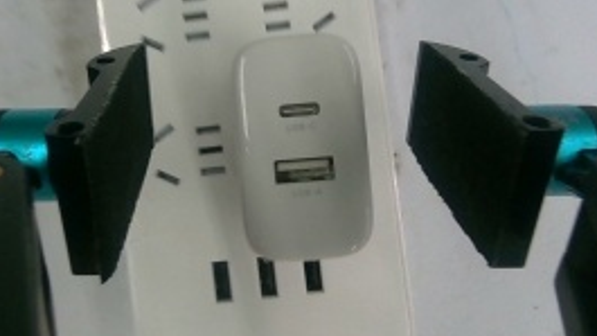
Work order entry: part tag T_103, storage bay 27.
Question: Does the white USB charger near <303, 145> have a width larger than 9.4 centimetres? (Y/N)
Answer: N

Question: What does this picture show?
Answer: It shows a white USB charger on a white power strip, seen between two black gripper jaws.

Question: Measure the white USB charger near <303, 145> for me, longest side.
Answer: 6.6 centimetres

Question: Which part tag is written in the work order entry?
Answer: The part tag is T_103.

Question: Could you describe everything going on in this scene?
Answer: A white USB charger with two ports sits on a white power strip that has several outlet slots. Two black gripper jaws with teal parts behind them are on either side of it. The surface underneath is pale.

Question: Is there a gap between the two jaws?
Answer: Yes, the jaws are open with a gap between them.

